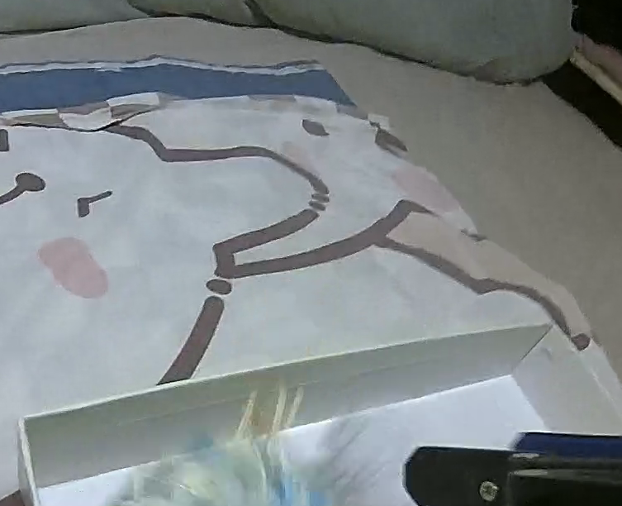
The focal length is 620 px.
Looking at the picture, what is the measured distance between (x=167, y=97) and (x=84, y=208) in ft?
0.504

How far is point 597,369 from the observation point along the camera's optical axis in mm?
411

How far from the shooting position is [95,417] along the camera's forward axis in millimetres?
202

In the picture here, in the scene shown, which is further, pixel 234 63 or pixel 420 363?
pixel 234 63

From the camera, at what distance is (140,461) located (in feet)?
0.750

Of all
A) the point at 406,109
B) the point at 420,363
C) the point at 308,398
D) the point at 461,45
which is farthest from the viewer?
the point at 461,45

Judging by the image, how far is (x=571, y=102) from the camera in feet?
3.694

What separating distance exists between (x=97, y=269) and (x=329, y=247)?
155 millimetres

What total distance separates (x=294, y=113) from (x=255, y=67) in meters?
0.126

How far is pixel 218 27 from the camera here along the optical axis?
0.670m

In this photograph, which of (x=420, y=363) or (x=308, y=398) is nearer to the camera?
(x=308, y=398)

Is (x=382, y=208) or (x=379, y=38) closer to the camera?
(x=382, y=208)

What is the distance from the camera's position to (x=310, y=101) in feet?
1.748

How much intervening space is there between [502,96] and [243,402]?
83.8 cm

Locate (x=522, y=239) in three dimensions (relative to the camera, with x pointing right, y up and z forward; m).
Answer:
(0.208, 0.022, 0.590)

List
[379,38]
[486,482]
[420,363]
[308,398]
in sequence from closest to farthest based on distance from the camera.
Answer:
1. [486,482]
2. [308,398]
3. [420,363]
4. [379,38]

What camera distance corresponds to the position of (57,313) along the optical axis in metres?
0.281

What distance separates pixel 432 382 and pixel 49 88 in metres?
0.349

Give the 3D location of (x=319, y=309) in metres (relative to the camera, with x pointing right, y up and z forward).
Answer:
(0.005, -0.033, 0.358)

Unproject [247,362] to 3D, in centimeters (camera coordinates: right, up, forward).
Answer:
(-3.2, -5.5, 30.7)

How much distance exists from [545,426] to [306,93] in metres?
0.374

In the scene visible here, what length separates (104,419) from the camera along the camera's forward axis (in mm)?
205

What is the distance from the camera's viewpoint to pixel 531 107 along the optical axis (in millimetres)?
964
